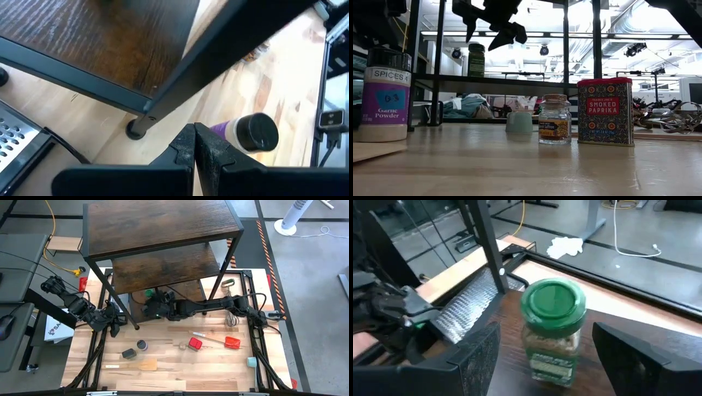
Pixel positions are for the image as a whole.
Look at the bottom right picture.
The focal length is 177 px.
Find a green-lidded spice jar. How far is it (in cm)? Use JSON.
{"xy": [552, 330], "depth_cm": 10.7}
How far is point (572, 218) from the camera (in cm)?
244.6
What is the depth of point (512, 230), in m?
2.396
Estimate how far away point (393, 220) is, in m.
3.042
